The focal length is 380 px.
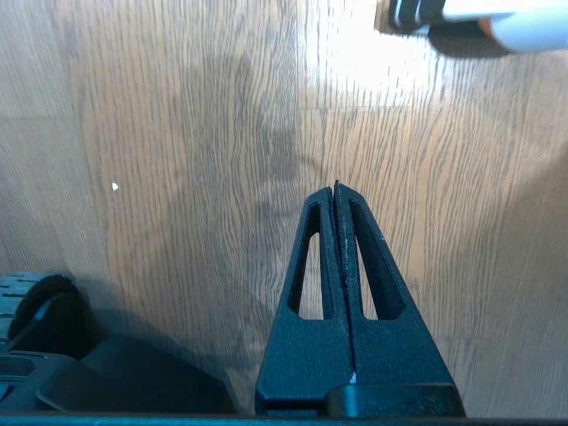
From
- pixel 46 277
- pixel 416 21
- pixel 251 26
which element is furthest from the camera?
pixel 46 277

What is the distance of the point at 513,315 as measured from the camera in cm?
48.9

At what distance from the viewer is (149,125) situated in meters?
0.435

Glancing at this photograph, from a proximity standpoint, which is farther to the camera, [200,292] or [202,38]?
[200,292]

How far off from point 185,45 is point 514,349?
1.862ft

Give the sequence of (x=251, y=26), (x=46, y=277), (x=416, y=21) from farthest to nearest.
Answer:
(x=46, y=277) → (x=251, y=26) → (x=416, y=21)

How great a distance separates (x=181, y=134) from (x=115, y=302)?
25.1 cm

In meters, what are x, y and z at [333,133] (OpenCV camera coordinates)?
(0.056, -0.091, 0.428)

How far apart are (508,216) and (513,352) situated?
206 mm

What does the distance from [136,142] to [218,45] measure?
14.5cm

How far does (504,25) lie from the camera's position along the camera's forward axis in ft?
0.889

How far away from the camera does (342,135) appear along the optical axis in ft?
1.403

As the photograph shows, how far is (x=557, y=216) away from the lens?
44.2cm

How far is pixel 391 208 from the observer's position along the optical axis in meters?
0.455

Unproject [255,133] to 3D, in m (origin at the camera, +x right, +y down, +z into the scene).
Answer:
(-0.033, -0.091, 0.432)

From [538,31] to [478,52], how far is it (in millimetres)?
143

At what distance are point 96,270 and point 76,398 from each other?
0.711 ft

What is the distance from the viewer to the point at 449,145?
42.5 centimetres

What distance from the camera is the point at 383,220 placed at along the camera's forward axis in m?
0.461

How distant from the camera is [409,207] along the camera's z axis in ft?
1.486

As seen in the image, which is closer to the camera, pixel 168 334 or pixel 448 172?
pixel 448 172

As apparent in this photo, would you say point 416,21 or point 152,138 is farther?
point 152,138

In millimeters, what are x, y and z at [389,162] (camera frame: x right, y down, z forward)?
(121, -59, 436)
